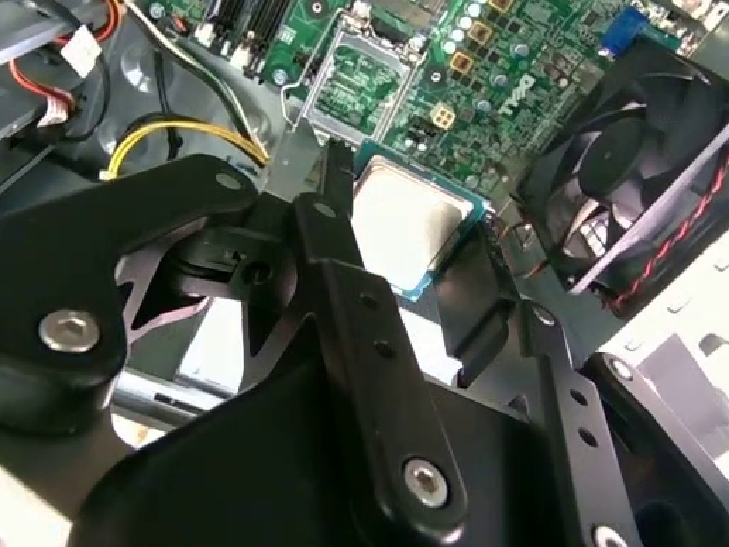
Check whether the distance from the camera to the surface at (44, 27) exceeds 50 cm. no
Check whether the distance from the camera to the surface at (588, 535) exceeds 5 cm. yes
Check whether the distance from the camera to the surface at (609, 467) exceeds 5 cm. yes
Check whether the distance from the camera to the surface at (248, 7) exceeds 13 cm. yes
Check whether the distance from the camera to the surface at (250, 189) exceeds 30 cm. no
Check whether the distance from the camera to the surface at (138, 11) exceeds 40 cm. no
